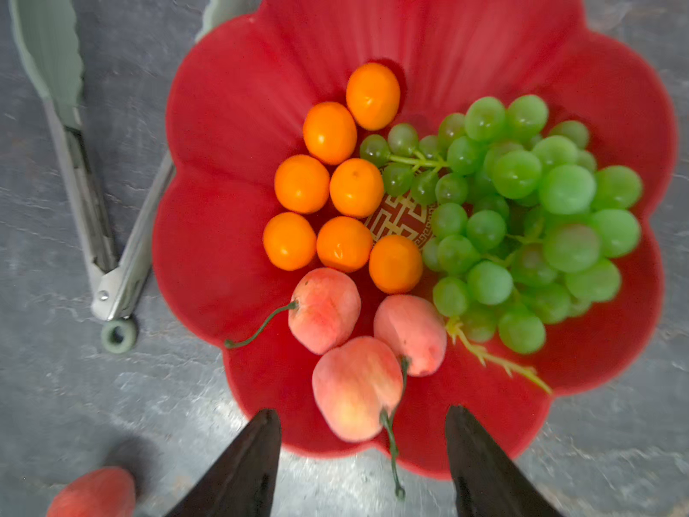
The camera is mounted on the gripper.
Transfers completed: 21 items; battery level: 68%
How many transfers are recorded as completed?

21 items.

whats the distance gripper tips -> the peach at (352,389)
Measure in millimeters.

33 millimeters

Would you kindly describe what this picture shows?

A red, petal-edged bowl holds green grapes, small orange fruits and several pinkish fruits with green stems, with a pair of tongs and another reddish fruit lying outside it.

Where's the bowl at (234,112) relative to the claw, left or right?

left

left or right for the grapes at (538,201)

right

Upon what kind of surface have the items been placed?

They rest on a grey, mottled surface.

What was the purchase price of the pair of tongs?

The photo cannot reveal that.

